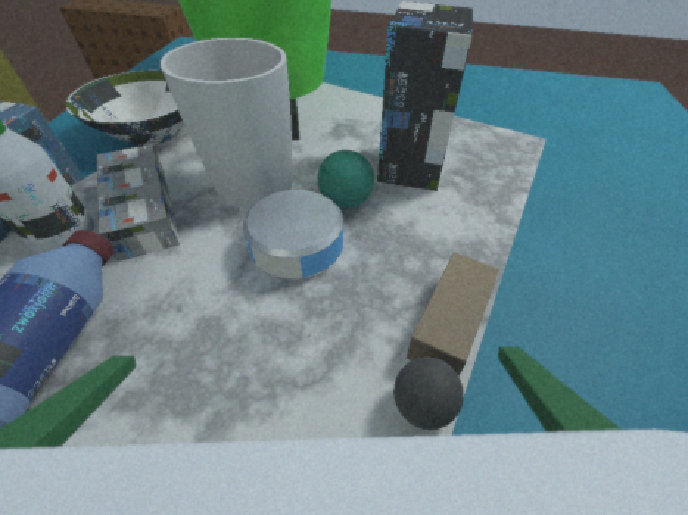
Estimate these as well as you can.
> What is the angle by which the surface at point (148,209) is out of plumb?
About 90°
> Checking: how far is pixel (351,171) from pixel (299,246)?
About 0.09m
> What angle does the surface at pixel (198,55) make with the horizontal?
About 89°
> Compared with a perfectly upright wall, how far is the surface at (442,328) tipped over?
About 90°
